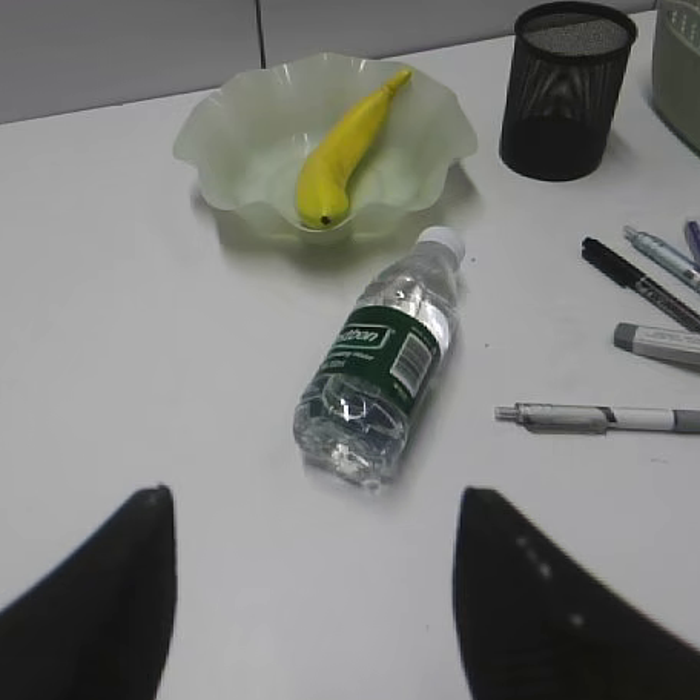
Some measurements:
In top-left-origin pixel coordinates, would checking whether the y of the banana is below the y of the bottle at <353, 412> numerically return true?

yes

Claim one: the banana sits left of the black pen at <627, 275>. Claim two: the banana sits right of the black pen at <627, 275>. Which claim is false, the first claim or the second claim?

the second claim

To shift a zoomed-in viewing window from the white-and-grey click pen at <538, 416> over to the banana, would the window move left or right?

left

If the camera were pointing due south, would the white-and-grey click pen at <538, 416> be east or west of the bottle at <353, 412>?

west

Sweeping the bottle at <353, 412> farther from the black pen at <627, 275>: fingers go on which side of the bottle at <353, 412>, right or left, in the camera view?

right

